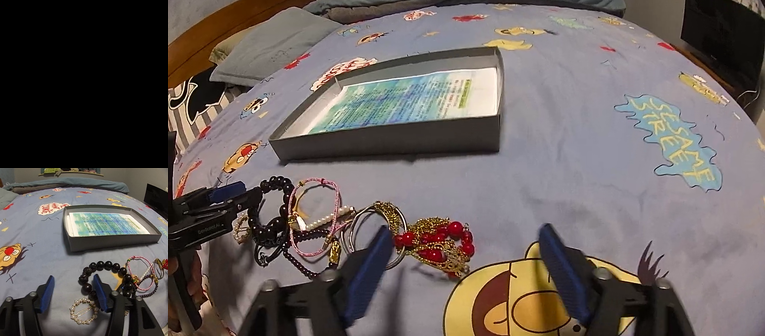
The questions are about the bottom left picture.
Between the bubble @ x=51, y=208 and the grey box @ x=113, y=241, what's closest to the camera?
the grey box
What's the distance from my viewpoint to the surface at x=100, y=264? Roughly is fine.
about 14 cm
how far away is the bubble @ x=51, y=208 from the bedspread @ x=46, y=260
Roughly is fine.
about 28 cm
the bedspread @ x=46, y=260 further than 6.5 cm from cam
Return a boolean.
true
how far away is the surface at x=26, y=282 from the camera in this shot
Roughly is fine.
about 11 cm
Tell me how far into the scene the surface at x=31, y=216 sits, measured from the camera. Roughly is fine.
about 27 cm
